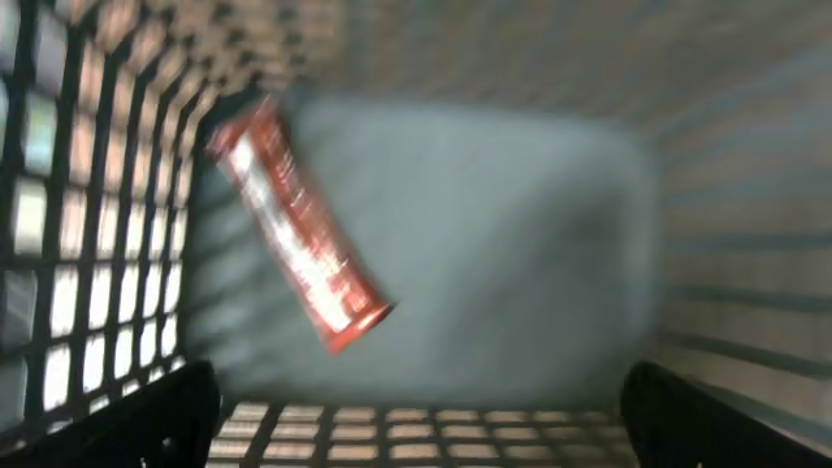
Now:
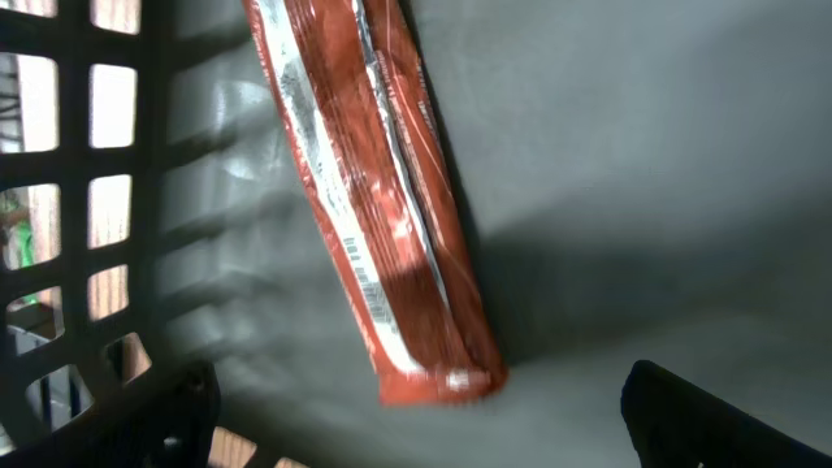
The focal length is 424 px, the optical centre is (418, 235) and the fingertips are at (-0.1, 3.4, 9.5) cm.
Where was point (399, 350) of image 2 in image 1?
[335, 318]
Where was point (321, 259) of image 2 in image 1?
[287, 291]
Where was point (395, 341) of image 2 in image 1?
[333, 311]
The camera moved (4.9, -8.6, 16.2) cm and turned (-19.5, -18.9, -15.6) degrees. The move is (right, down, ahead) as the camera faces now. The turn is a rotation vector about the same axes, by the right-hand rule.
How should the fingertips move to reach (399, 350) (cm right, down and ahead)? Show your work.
Match in image 1: (335, 318)
Lens distortion: small
Corrected for the turn = (335, 318) rotated by (19.5, 18.9, 15.6) degrees = (477, 167)
Parallax in y = 167 − 350 = -183 px
Pixels from centre = 167 − 235 = -68 px
Depth = (focal length × move down − pixels from centre × move ahead) ÷ parallax = (424 × (-8.6) − (-68) × 16.2) ÷ (-183) = (-3646.4 − (-1101.6)) ÷ (-183) = -2544.8 ÷ (-183) = 13.9 cm
Right of the camera = (x − centre x) × depth ÷ focal length = (399 − 418) × 13.9 ÷ 424 = -0.6 cm
Down from the camera = (y − centre y) × depth ÷ focal length = (350 − 235) × 13.9 ÷ 424 = 3.8 cm
Offset = (right, down, depth) − fingertips = (-0.6, 3.8, 13.9) − (-0.1, 3.4, 9.5) = (-0.5, 0.4, 4.4) cm
Between the fingers? no
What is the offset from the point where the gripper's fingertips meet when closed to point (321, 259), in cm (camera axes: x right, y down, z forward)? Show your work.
Match in image 1: (287, 291)
Lens distortion: small
Corrected for the turn = (287, 291) rotated by (19.5, 18.9, 15.6) degrees = (439, 128)
Parallax in y = 128 − 259 = -131 px
Pixels from centre = 128 − 235 = -107 px
Depth = (focal length × move down − pixels from centre × move ahead) ÷ parallax = (424 × (-8.6) − (-107) × 16.2) ÷ (-131) = (-3646.4 − (-1733.4)) ÷ (-131) = -1913 ÷ (-131) = 14.6 cm
Right of the camera = (x − centre x) × depth ÷ focal length = (321 − 418) × 14.6 ÷ 424 = -3.3 cm
Down from the camera = (y − centre y) × depth ÷ focal length = (259 − 235) × 14.6 ÷ 424 = 0.8 cm
Offset = (right, down, depth) − fingertips = (-3.3, 0.8, 14.6) − (-0.1, 3.4, 9.5) = (-3.2, -2.6, 5.1) cm
Between the fingers? no
